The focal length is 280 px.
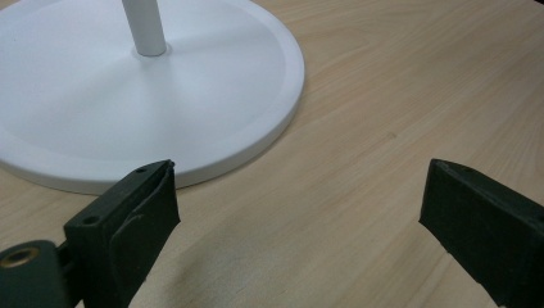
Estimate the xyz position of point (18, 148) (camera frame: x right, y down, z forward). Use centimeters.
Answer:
(-11.7, -0.2, 12.7)

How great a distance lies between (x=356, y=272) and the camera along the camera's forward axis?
0.410 ft

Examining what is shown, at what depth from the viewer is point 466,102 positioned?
0.215m

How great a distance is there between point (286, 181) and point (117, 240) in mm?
97

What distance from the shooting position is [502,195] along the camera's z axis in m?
0.068

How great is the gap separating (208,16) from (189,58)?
0.056 m

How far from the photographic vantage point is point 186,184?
137 millimetres

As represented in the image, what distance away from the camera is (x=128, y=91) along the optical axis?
15.9cm

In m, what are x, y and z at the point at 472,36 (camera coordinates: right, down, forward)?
(0.210, -0.121, 0.286)

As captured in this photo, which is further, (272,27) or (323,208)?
(272,27)

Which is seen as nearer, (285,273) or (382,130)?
(285,273)

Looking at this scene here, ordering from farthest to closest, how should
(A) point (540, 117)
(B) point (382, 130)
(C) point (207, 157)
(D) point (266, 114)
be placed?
(A) point (540, 117), (B) point (382, 130), (D) point (266, 114), (C) point (207, 157)

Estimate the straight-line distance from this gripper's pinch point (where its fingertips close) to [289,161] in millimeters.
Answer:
45

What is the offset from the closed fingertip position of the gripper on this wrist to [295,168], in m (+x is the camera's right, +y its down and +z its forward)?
(0.003, 0.002, 0.042)

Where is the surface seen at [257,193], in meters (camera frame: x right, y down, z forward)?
(-0.007, 0.020, 0.142)

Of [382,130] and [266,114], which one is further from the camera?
[382,130]

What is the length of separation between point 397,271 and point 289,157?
0.077 m

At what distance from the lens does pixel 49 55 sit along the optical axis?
16.7cm

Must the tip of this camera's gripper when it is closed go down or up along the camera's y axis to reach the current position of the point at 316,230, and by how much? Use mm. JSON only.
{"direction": "down", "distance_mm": 31}

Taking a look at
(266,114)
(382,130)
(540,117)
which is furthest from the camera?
(540,117)

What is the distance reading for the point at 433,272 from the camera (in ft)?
0.426

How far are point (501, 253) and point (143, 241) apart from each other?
0.088 m

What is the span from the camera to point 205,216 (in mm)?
131

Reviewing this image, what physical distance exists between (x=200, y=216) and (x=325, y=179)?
0.225 ft

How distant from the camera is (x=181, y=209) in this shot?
131 mm

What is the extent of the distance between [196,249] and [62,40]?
0.163 m

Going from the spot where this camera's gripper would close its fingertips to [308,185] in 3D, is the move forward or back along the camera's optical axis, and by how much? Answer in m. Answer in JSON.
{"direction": "forward", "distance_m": 0.037}
